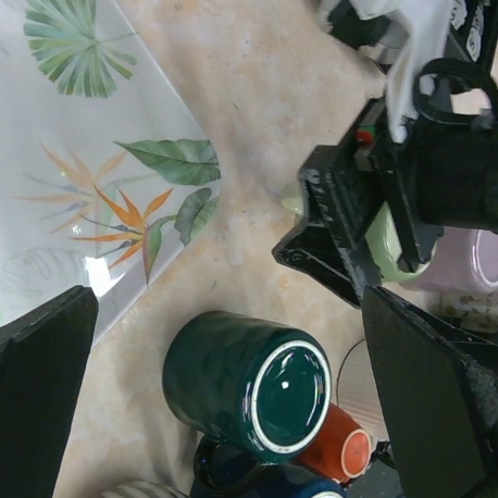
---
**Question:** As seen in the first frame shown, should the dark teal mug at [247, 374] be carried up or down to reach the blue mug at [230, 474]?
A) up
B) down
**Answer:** B) down

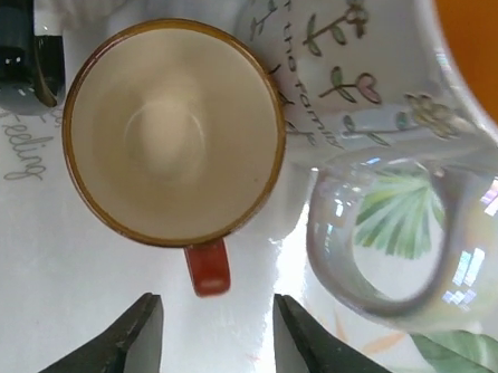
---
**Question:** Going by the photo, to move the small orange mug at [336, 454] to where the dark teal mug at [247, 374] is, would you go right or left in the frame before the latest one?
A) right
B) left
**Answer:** B) left

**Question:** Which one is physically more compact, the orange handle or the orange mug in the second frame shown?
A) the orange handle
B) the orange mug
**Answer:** A) the orange handle

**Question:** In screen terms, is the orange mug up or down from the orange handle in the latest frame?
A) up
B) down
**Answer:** A) up

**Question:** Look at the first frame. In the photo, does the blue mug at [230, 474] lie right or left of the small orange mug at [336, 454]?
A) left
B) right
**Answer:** A) left

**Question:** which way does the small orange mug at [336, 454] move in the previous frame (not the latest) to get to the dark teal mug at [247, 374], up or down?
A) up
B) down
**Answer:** A) up

